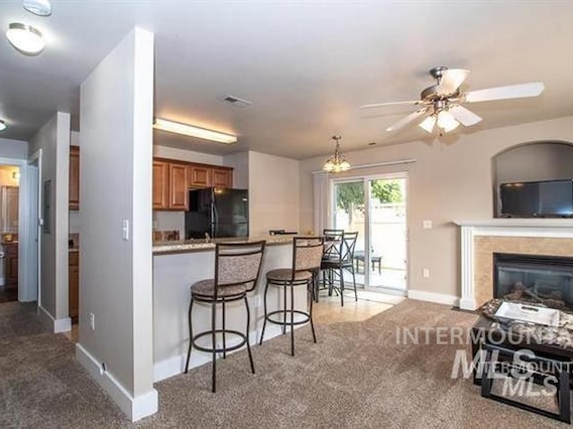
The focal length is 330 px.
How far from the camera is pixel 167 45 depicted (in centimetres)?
220

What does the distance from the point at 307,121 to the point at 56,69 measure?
250 cm

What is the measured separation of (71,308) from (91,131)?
2.38 m

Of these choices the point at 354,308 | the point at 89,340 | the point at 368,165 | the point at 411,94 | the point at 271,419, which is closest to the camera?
the point at 271,419

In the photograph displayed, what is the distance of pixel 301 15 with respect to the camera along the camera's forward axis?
6.23 feet

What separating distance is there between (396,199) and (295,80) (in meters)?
3.37

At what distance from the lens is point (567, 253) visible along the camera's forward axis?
155 inches

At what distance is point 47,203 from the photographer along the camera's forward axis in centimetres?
383

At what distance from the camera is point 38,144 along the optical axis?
4.15m

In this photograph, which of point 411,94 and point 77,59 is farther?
point 411,94

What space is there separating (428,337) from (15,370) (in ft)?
12.3

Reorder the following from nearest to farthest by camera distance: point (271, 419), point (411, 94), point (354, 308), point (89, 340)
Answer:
point (271, 419) → point (89, 340) → point (411, 94) → point (354, 308)

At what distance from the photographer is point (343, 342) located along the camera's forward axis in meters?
3.29

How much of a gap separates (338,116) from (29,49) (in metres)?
2.83

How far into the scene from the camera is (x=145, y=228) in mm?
2046

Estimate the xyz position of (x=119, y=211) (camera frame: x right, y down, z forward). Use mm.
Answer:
(-1100, -17, 2158)

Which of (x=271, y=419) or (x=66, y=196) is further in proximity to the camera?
(x=66, y=196)

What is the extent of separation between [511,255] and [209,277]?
3843 millimetres

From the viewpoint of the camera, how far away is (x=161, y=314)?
258cm

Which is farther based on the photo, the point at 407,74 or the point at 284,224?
the point at 284,224

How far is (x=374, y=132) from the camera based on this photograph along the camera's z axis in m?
4.55

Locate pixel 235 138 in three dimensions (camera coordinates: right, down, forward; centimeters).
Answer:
(-71, -106, 459)

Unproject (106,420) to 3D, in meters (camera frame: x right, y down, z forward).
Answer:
(-1.10, 1.26, 1.99)
